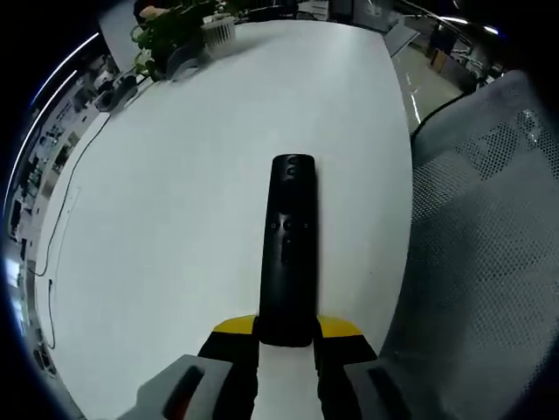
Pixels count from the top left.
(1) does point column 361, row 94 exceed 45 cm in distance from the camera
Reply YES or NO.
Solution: NO
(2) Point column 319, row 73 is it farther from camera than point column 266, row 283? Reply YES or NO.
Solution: YES
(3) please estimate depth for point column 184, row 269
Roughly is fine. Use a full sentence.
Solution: Point column 184, row 269 lies at roughly 14 cm from the camera.
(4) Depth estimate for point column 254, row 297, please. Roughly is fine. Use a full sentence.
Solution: Point column 254, row 297 appears at a camera distance of 13 cm.
